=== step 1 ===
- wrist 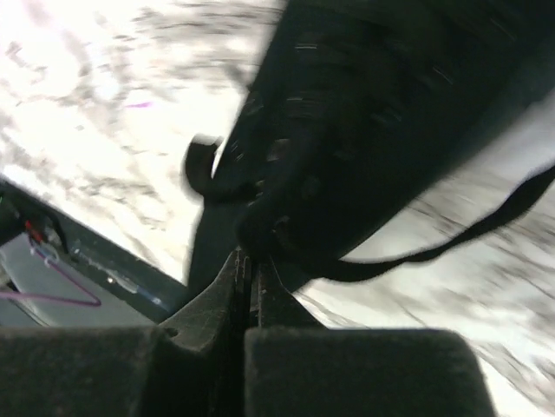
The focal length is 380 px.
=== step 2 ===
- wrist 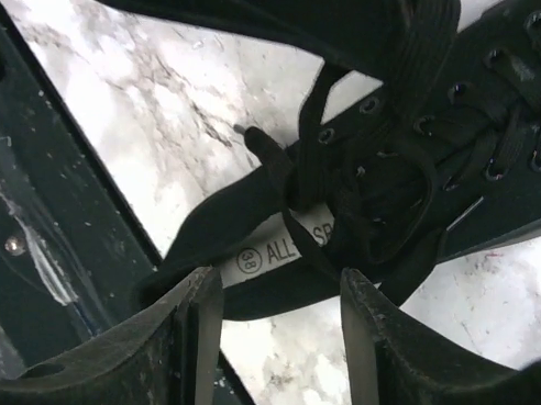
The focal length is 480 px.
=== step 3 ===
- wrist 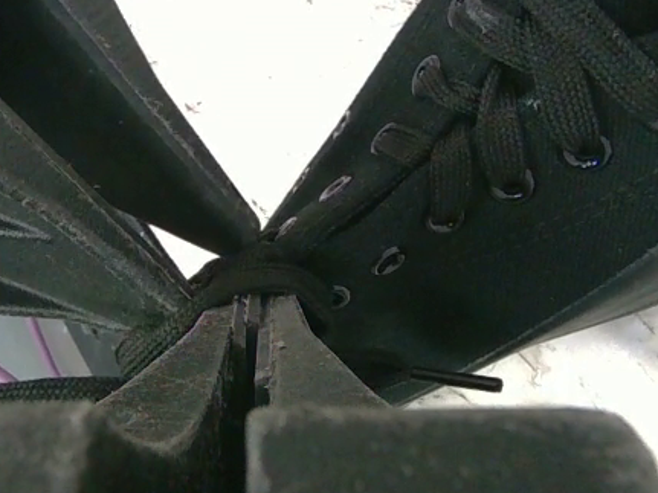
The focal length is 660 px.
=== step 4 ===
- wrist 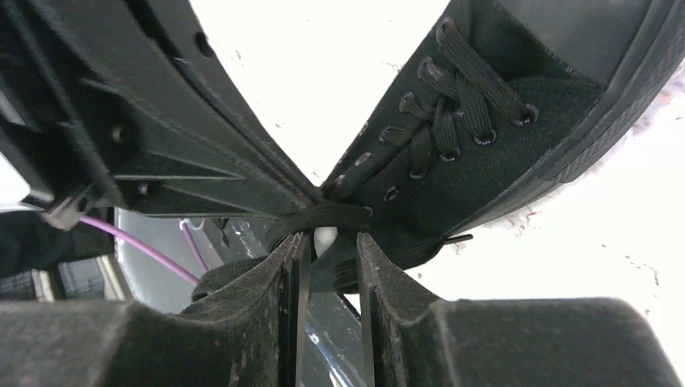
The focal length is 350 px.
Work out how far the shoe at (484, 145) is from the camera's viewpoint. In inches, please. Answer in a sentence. The range from the camera to the shoe at (484, 145) is 5.6 in.
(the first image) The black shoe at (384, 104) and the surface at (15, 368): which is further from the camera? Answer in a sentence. Of the black shoe at (384, 104) and the surface at (15, 368), the more remote from the camera is the black shoe at (384, 104).
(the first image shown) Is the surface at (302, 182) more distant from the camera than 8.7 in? No.
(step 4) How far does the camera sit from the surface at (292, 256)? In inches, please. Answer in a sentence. The surface at (292, 256) appears at a camera distance of 4.4 in.
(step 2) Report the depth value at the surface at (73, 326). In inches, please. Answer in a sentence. The camera is separated from the surface at (73, 326) by 11.6 in.
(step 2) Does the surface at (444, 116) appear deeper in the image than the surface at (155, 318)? Yes.
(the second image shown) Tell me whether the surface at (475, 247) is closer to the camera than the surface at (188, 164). Yes.
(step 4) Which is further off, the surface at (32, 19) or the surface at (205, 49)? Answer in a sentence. Ranking the surface at (32, 19) and the surface at (205, 49) by depth, the farther comes out as the surface at (205, 49).
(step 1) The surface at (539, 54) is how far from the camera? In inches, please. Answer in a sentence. The surface at (539, 54) has a depth from the camera of 4.3 in.
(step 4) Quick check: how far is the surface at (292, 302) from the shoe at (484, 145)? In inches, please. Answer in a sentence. The distance of the surface at (292, 302) from the shoe at (484, 145) is about 3.8 in.
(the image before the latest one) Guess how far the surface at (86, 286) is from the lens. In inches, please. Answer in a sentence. The surface at (86, 286) is at a depth of 4.8 in.
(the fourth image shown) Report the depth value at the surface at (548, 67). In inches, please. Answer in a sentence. By my estimate, the surface at (548, 67) is 4.7 in from the camera.
